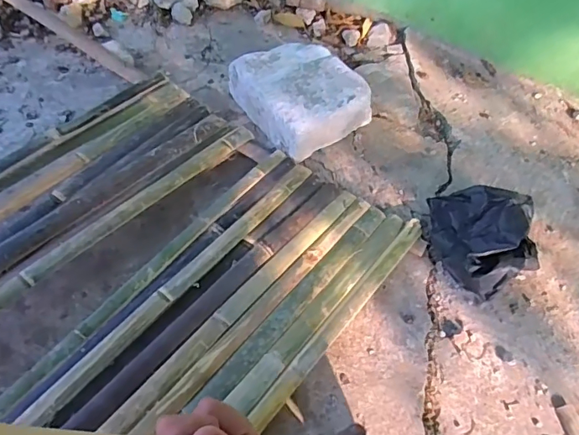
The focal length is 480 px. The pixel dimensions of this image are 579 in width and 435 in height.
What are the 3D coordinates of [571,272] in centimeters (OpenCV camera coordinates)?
(47.6, 9.3, 80.7)

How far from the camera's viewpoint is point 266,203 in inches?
31.38

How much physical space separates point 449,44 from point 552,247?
52.4 centimetres

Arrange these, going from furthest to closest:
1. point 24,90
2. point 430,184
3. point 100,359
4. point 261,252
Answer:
1. point 24,90
2. point 430,184
3. point 261,252
4. point 100,359

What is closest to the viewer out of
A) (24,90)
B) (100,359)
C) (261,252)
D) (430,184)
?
(100,359)

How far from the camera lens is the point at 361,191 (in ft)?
2.856

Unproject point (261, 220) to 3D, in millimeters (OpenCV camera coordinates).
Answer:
(-46, 5, 777)

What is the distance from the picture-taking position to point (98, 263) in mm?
753

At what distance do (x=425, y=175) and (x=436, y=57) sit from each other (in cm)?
34.2

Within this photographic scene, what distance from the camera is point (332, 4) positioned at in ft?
3.932

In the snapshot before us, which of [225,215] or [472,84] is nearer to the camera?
[225,215]

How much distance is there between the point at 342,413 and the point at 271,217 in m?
0.316

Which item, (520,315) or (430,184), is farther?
(430,184)

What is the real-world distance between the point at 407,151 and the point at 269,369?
0.515 metres

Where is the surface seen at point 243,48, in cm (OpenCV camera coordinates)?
(-10.5, -38.6, 109.2)

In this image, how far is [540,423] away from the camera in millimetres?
679

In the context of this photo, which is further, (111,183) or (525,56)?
(525,56)

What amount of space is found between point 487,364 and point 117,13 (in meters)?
1.085

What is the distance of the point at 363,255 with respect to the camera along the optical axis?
2.503 feet

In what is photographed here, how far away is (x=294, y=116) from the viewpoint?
829mm

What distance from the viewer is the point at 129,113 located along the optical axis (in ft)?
2.910

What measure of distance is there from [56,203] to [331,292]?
0.448m

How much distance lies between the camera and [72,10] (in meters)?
1.097
